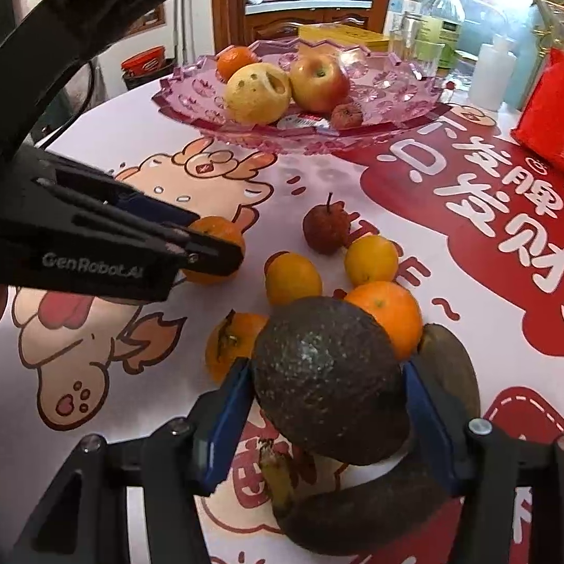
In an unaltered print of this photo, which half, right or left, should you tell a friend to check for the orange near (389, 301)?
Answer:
Right
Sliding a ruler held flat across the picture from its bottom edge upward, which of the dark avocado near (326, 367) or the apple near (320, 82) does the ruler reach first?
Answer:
The dark avocado
